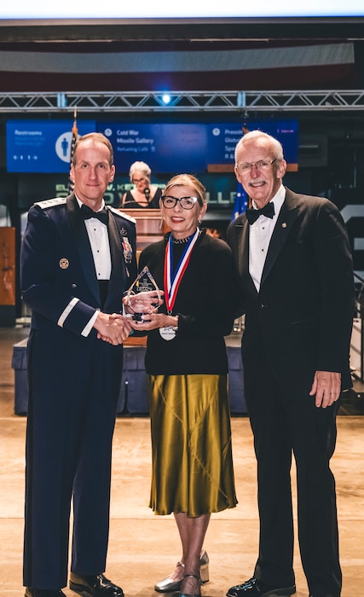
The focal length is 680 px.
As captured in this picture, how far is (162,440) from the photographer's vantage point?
2674mm

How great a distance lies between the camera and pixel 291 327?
8.03 ft

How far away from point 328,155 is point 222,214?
2396 mm

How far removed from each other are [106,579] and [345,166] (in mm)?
11854

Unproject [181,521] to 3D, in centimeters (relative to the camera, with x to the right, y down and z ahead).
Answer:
(0, 87, 269)

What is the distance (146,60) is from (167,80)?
44 cm

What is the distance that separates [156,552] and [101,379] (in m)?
1.00

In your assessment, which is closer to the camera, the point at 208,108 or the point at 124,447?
the point at 124,447

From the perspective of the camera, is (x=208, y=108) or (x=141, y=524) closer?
(x=141, y=524)

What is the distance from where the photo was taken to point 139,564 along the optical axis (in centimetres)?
296

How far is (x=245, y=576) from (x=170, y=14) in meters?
2.20

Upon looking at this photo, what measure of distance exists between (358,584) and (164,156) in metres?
9.18

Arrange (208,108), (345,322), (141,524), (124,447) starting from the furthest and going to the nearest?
(208,108)
(124,447)
(141,524)
(345,322)

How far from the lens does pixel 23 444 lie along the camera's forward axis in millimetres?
5023

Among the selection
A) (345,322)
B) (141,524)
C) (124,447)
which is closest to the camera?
(345,322)

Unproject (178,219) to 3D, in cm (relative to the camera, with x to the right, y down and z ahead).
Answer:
(-1, -31, 266)

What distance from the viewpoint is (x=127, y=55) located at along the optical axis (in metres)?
9.57

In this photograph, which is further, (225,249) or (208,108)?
(208,108)

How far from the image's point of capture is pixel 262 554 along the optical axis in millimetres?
2619

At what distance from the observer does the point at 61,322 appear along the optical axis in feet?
7.99

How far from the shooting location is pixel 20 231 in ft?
46.7

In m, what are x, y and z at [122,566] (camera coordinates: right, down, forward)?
(-0.26, 1.15, 2.93)

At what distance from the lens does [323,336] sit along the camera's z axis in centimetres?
239
